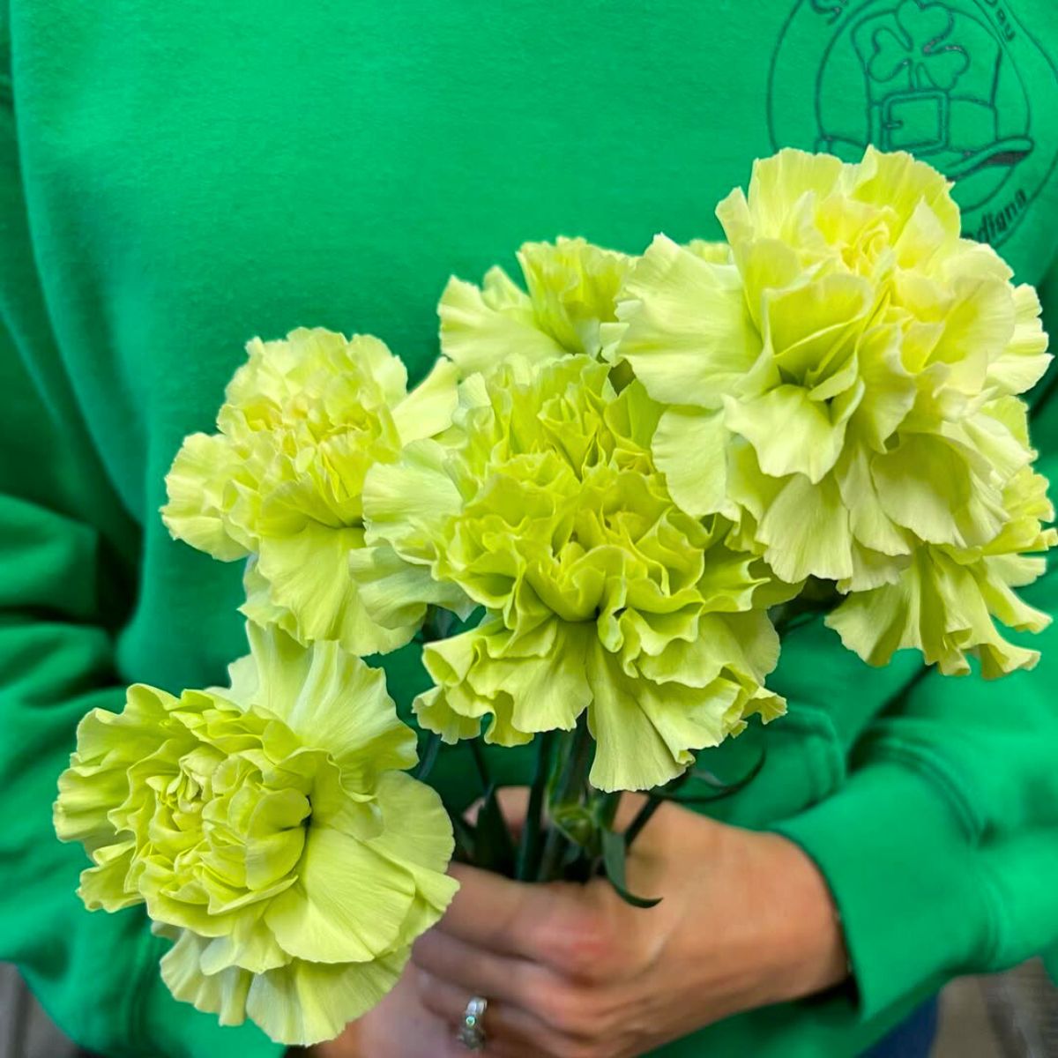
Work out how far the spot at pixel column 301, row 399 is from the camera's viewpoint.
29.8 cm from the camera.
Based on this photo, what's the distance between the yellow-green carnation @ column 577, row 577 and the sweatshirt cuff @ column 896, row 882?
Somewhere around 23.3 cm.
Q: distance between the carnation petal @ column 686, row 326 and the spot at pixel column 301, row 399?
Around 8.3 cm, point to point.
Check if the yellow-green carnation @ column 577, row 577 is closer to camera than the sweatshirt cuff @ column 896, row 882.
Yes.
